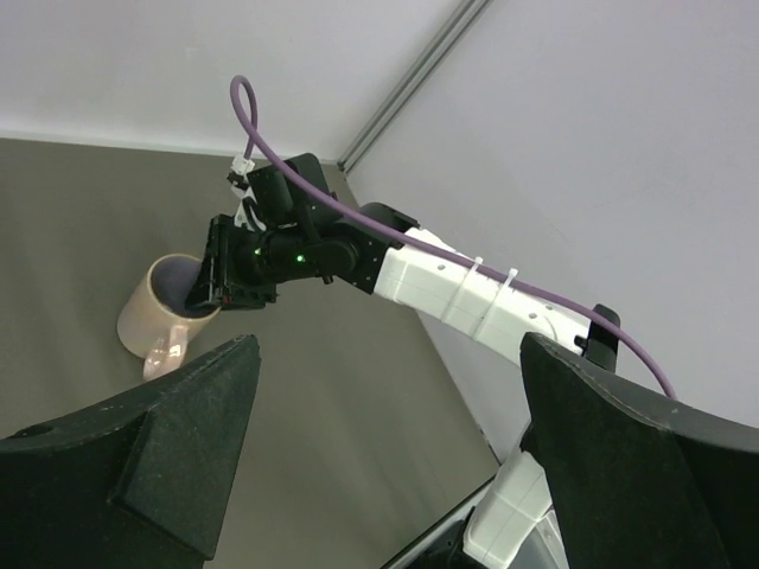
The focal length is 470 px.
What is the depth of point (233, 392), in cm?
12.5
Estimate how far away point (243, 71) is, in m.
0.731
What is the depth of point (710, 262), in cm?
63.3
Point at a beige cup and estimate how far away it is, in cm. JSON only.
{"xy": [157, 328], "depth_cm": 50.4}
